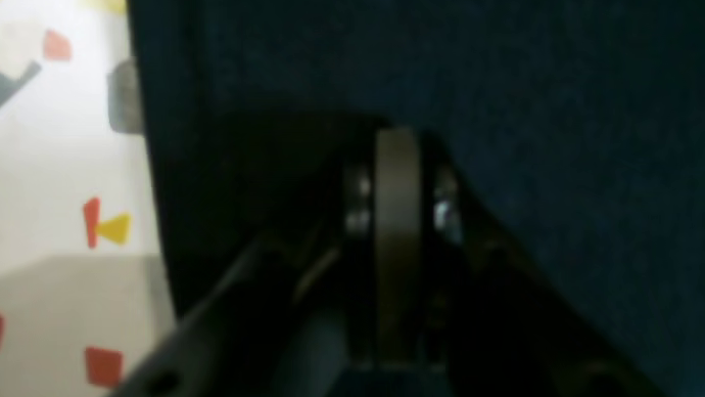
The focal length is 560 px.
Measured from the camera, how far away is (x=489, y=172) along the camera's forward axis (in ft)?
0.405

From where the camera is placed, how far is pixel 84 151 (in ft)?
0.339

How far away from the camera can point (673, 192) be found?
12.7cm

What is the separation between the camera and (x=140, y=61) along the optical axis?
103mm

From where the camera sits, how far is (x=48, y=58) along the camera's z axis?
101 millimetres

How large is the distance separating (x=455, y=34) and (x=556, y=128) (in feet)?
0.103

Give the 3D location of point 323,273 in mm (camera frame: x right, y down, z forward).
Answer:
(-4, 12, 88)

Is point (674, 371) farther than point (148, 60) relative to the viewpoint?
Yes

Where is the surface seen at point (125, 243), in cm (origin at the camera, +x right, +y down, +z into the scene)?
(-4.2, 0.8, 10.6)

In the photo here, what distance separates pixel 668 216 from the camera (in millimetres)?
127

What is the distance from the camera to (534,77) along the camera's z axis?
120 mm

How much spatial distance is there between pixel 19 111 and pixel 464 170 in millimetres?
87

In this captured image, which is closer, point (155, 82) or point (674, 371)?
point (155, 82)

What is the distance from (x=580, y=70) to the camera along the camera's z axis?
0.121 m

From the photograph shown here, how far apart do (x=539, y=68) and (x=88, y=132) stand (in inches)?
3.61

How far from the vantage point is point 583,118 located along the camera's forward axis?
123mm

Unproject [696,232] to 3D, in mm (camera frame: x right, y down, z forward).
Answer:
(83, 8, 129)

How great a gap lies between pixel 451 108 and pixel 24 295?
0.091 metres

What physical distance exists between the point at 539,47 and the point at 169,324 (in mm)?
95

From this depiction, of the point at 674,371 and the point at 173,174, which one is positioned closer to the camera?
the point at 173,174

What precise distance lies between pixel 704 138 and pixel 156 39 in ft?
0.399
